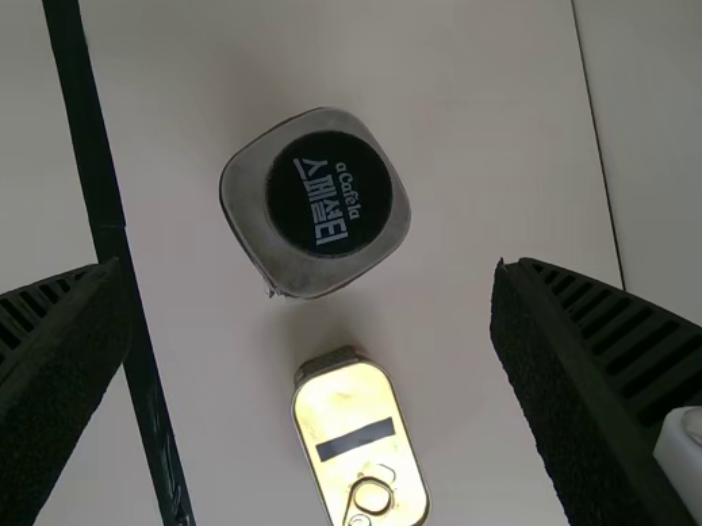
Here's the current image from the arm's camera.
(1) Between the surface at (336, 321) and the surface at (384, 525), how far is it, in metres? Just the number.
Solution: 0.115
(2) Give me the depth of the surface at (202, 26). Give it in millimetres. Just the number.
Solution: 305
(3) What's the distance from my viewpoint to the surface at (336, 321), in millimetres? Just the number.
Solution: 327
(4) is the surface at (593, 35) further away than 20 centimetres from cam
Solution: Yes.
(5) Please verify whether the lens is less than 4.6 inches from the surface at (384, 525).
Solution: No.
